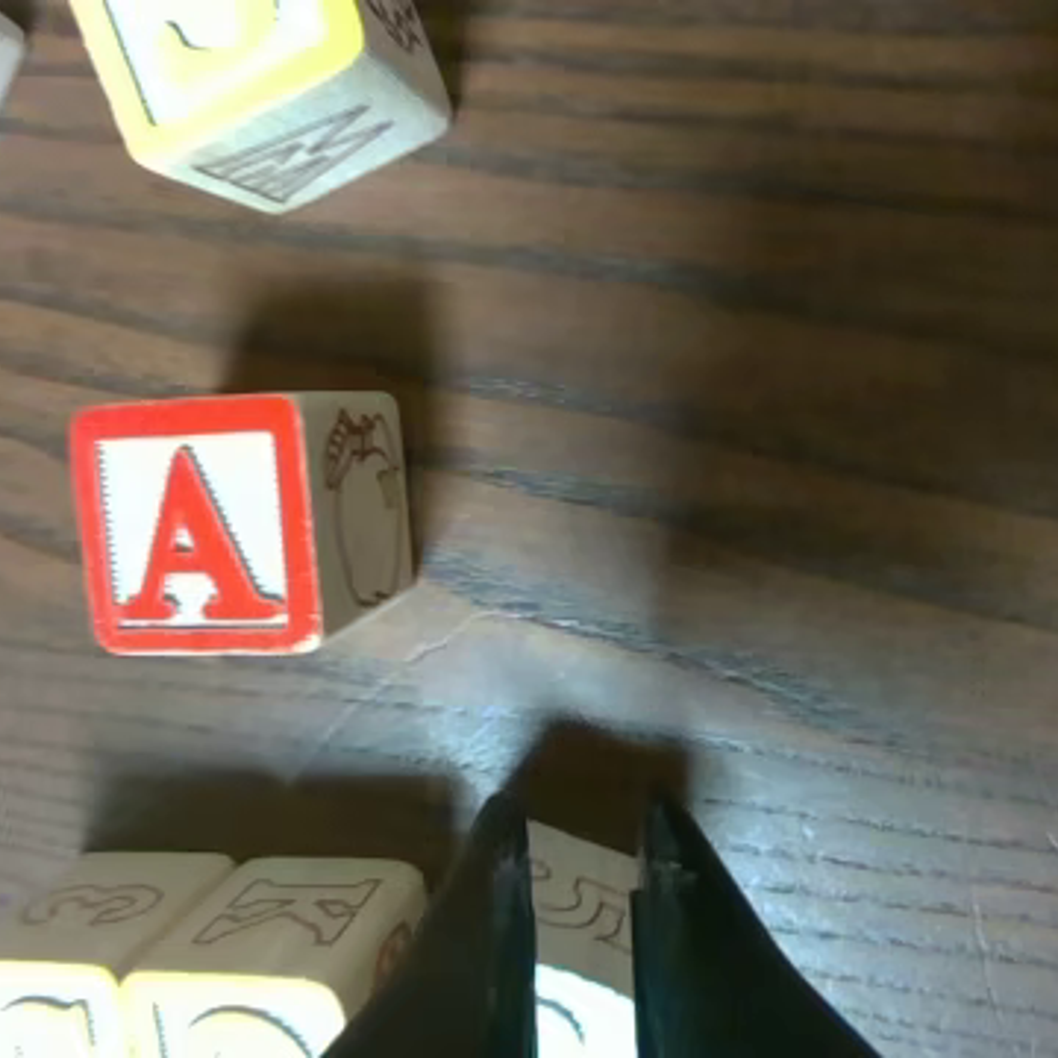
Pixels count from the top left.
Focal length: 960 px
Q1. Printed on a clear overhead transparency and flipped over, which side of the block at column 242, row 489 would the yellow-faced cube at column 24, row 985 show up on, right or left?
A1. right

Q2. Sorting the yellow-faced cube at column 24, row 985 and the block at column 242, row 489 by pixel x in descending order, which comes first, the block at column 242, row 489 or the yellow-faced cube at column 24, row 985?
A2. the block

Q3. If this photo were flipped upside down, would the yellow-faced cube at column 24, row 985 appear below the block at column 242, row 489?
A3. no

